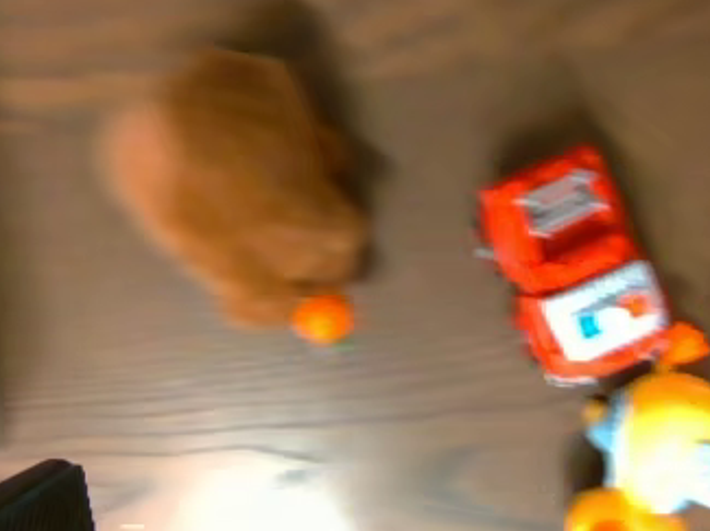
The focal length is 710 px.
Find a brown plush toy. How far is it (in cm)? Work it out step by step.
Position in the image: (228, 167)
Opposite edges: (161, 81), (325, 291)
Size in the image = √((325 - 161)² + (291 - 81)²) = 266 px
Actual size ≈ 10.1 cm
Depth = focal length × actual size / size in the image = 710 × 10.1 / 266 = 27.0 cm
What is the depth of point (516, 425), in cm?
33.9
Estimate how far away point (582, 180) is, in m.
0.277
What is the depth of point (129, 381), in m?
0.343
